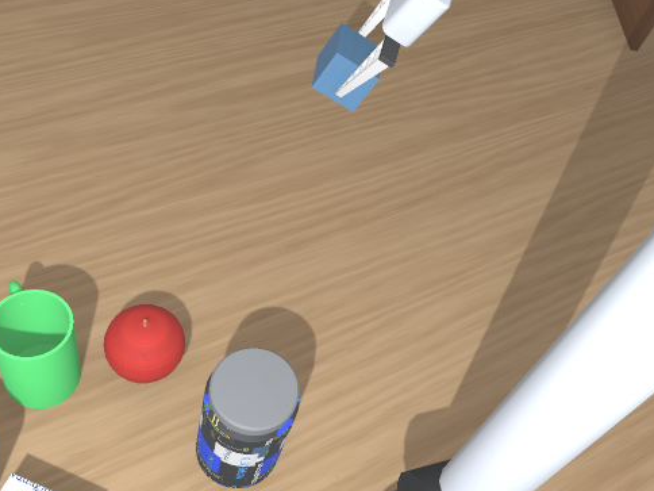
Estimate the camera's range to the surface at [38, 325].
approximately 75.4 centimetres

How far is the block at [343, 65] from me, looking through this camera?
approximately 69.8 centimetres

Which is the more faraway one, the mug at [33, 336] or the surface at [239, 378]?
the mug at [33, 336]

